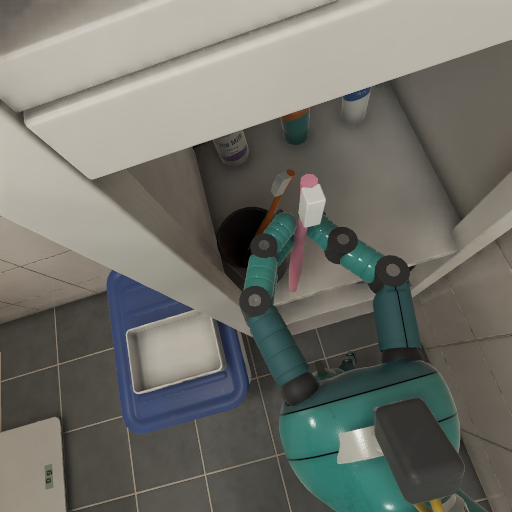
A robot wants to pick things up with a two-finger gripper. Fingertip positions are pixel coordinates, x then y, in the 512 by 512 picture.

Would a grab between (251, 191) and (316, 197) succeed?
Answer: Yes

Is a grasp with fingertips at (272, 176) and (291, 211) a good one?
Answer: Yes

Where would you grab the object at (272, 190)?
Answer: [[263, 189], [304, 194]]

